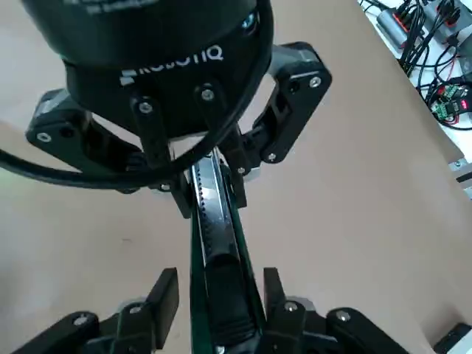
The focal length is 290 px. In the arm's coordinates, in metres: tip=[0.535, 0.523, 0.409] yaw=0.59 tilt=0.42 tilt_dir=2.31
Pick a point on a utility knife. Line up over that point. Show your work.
Utility knife: pixel (219, 247)
Going straight down, the gripper lands at: (221, 278)
Error right in the image ≈ 0.003 m
Error up in the image ≈ 0.015 m
Image right, in the arm's axes = (cos(yaw), sin(yaw)) = (cos(0.59), sin(0.59)) = (0.831, 0.556)
Image up, in the arm's axes = (-sin(yaw), cos(yaw)) = (-0.556, 0.831)
Move = error right × image right + error up × image up = 0.003 × (0.831, 0.556) + 0.015 × (-0.556, 0.831) = (-0.006, 0.014) m
New position = tip + move = (0.535, 0.523) + (-0.006, 0.014) = (0.529, 0.537) m
Length of the move = √((-0.006)² + 0.014²) = 0.015 m
Lined up to begin with (within 0.02 m)? 0.015 < 0.02, so yes
